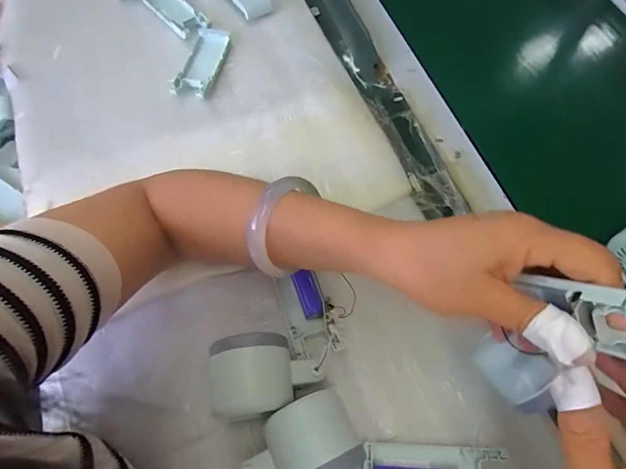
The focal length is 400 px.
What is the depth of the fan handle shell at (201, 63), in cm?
45.6
